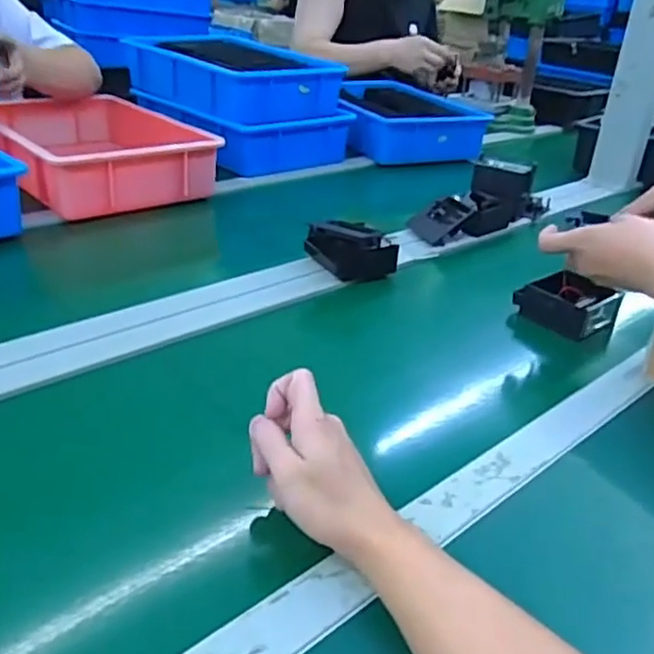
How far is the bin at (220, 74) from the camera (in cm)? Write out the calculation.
Edges: (122, 46), (338, 102)
Actual size: about 44.4 cm
Size in the image = sqrt((338 - 122)^2 + (102 - 46)^2) = 223 px
Focal length: about 660 px
Distance from the camera = focal length * actual size / size in the image = 660 * 44.4 / 223 = 131.4 cm
